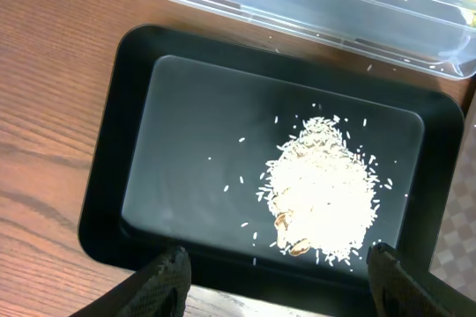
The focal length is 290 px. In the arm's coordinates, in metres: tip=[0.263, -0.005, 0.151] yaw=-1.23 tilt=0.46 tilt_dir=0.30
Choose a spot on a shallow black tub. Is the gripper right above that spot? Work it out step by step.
Shallow black tub: pixel (187, 132)
Where the gripper would land: (270, 197)
Gap right in the image ≈ -0.074 m
Gap up in the image ≈ 0.057 m
Image right, in the arm's axes = (cos(yaw), sin(yaw)) = (cos(-1.23), sin(-1.23)) = (0.334, -0.942)
Image up, in the arm's axes = (-sin(yaw), cos(yaw)) = (0.942, 0.334)
Move = gap right * image right + gap up * image up = -0.074 * (0.334, -0.942) + 0.057 * (0.942, 0.334) = (0.029, 0.089) m
New position = tip + move = (0.263, -0.005) + (0.029, 0.089) = (0.292, 0.084) m
Distance to move = sqrt(0.029^2 + 0.089^2) = 0.094 m
Lined up (within 0.02 m)? 0.094 >= 0.02, so no
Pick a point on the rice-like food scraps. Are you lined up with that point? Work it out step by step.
Rice-like food scraps: pixel (322, 188)
Where the gripper would land: (270, 197)
Gap right in the image ≈ 0.047 m
Gap up in the image ≈ 0.009 m
Image right, in the arm's axes = (cos(yaw), sin(yaw)) = (cos(-1.23), sin(-1.23)) = (0.334, -0.942)
Image up, in the arm's axes = (-sin(yaw), cos(yaw)) = (0.942, 0.334)
Move = gap right * image right + gap up * image up = 0.047 * (0.334, -0.942) + 0.009 * (0.942, 0.334) = (0.024, -0.041) m
New position = tip + move = (0.263, -0.005) + (0.024, -0.041) = (0.287, -0.046) m
Distance to move = sqrt(0.024^2 + (-0.041)^2) = 0.048 m
Lined up (within 0.02 m)? 0.048 >= 0.02, so no
